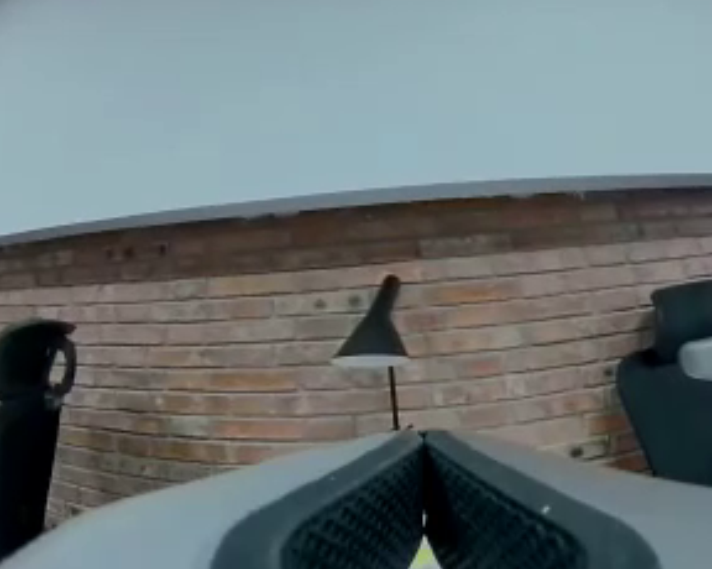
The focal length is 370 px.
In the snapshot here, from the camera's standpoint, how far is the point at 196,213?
90.1 cm

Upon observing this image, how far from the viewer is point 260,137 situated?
0.859m

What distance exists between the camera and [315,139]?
2.737ft

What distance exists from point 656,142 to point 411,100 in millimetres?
630

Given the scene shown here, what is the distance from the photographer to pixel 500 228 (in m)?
0.878

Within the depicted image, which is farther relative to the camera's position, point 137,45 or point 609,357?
point 137,45

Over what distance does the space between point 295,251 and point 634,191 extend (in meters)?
0.937

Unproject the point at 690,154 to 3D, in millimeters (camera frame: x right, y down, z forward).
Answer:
(841, -322, 679)

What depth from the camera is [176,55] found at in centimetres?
95.1

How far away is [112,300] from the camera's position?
3.357ft

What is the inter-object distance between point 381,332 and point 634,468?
746 millimetres

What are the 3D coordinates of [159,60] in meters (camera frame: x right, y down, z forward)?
(-0.607, -0.644, 0.960)

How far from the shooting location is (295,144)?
840 millimetres

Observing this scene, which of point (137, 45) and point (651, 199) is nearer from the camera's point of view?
point (651, 199)

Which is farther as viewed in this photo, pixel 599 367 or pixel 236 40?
pixel 236 40

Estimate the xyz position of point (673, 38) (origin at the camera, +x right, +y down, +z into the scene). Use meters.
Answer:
(0.911, -0.722, 0.711)

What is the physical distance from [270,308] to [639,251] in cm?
97.5

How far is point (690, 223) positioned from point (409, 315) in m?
0.850

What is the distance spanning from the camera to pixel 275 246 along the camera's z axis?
963 millimetres

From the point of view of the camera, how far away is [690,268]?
2.539 ft

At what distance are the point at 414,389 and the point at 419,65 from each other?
0.794 m
